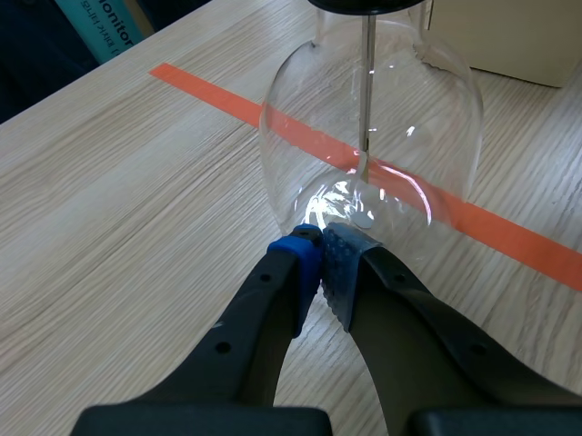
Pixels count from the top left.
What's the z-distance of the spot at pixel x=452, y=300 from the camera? 6.4 in or so.
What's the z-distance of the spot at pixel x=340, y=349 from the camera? 6.2 in or so.
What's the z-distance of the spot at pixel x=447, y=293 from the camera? 6.4 in or so.
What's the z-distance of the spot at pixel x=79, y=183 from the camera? 9.8 in or so.
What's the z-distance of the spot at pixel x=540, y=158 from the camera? 7.9 in or so.
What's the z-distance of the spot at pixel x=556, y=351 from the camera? 5.6 in or so.
